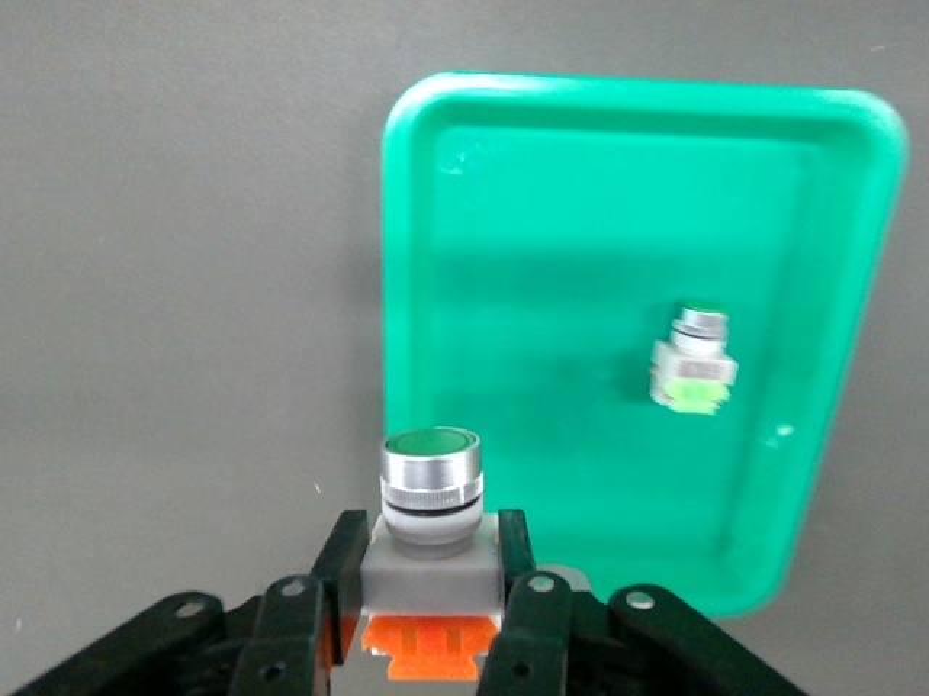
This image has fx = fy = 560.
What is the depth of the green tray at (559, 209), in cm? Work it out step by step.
True size ≈ 26.1 cm
Opposite edges: (385, 333), (850, 355)
Size in pixels = sqrt((850 - 385)^2 + (355 - 333)^2) = 466 px
Depth = focal length * true size / size in pixels = 560 * 26.1 / 466 = 31.4 cm
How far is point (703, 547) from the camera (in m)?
0.396
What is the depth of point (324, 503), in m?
0.387
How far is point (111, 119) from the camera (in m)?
0.301
